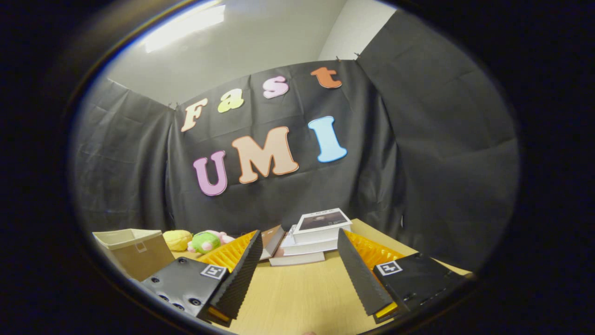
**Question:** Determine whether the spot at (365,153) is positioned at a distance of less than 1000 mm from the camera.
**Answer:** Yes

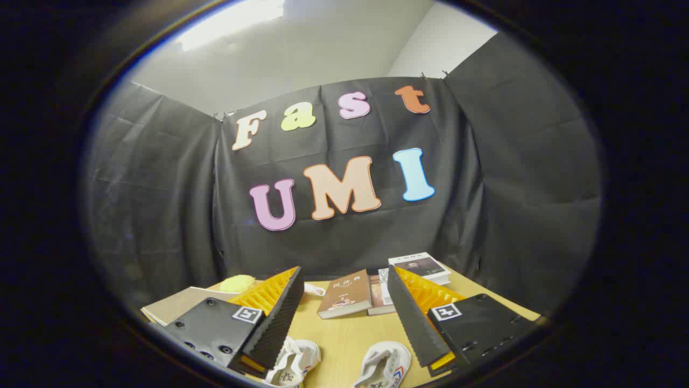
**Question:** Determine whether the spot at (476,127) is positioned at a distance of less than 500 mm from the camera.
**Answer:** No

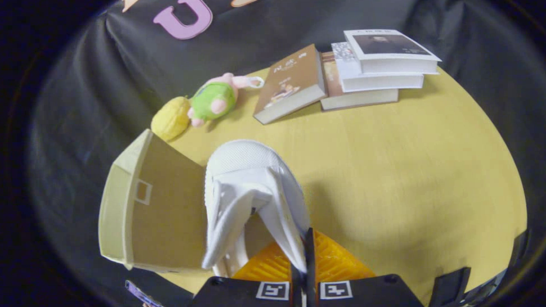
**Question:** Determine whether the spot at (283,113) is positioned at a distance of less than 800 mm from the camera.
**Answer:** Yes

